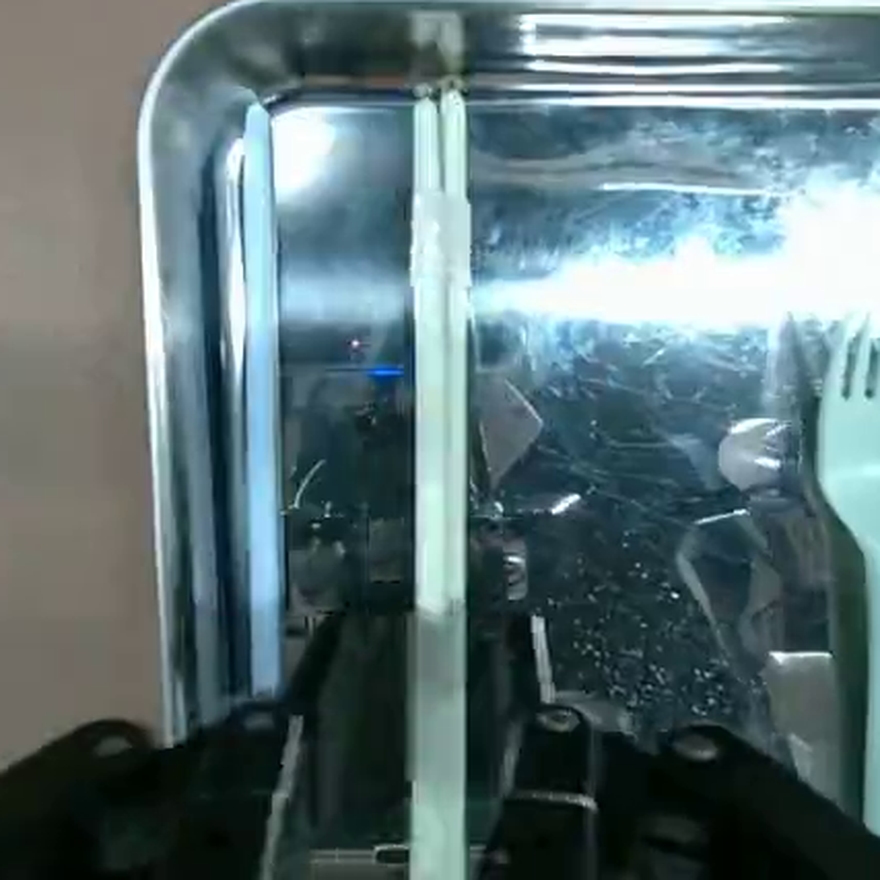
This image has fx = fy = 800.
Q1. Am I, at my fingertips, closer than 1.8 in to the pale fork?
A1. No.

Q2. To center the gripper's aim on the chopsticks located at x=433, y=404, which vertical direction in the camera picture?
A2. That's a move up.

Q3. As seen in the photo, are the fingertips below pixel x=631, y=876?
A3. No.

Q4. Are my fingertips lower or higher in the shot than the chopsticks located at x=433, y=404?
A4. In the shot, the fingertips appear lower than the chopsticks located at x=433, y=404.

